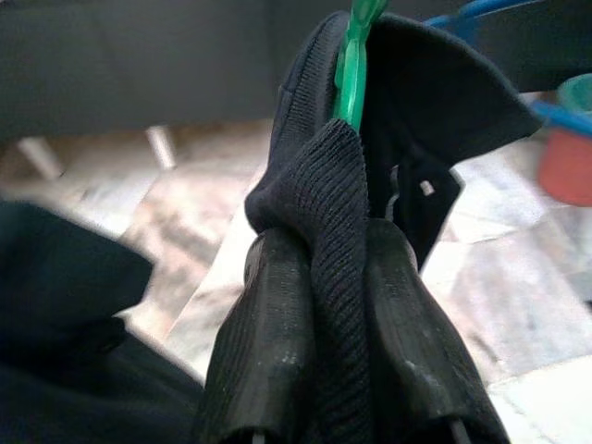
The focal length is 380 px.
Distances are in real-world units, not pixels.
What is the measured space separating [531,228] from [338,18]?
3.433ft

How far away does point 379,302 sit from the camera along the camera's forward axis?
6.1cm

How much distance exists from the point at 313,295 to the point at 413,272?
0.063 feet

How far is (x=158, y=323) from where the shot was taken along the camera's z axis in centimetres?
88.5

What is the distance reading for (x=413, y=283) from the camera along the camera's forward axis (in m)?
0.06

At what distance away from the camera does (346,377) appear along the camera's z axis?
61 mm

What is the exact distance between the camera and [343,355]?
61 millimetres

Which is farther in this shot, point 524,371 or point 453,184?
point 524,371

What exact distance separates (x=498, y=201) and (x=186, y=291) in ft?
2.88

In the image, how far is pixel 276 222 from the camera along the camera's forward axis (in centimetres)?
8.4

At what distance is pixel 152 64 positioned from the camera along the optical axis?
89.0 cm

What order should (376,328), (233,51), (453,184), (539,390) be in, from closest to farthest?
(376,328)
(453,184)
(539,390)
(233,51)

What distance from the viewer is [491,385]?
0.73 meters

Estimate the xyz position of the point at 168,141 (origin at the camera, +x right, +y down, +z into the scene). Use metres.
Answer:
(-0.415, -0.252, 1.179)

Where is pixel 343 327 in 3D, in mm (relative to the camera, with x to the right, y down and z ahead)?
(7, 18, 62)

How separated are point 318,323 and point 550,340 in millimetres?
924

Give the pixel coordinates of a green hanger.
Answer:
(354, 55)

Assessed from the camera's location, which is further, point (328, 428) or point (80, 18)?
point (80, 18)
